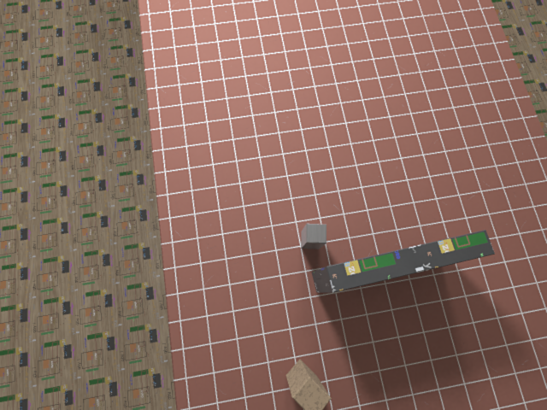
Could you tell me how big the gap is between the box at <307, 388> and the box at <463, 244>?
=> around 9 cm
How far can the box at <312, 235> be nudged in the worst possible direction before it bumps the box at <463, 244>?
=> around 3 cm
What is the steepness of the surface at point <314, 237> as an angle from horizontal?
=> around 0 degrees
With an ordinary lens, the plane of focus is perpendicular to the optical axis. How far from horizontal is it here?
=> around 14 degrees
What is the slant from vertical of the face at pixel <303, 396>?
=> around 90 degrees
